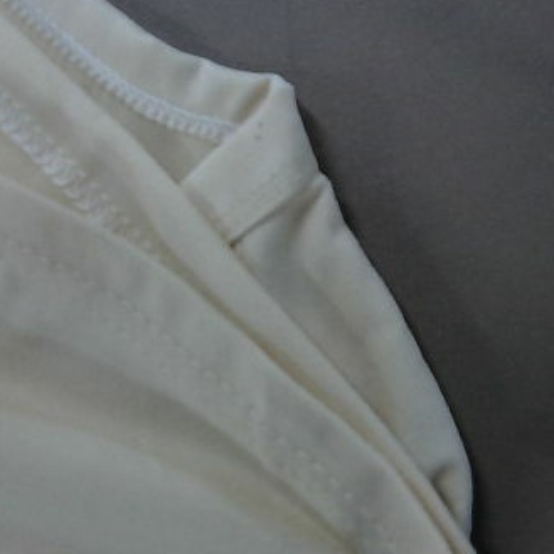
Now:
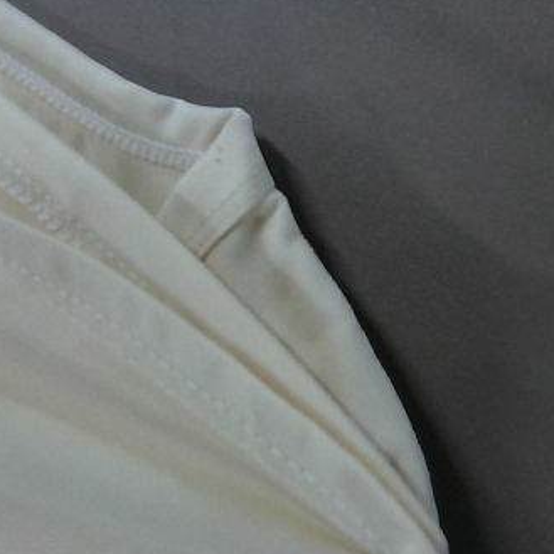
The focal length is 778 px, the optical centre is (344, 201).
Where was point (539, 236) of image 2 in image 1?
out of view
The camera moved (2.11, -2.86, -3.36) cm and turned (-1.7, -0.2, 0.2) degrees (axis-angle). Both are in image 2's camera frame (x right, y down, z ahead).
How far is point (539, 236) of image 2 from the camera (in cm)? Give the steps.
Same point in image 1: out of view, so can't triangulate
Depth by eye ~ 18.4 cm
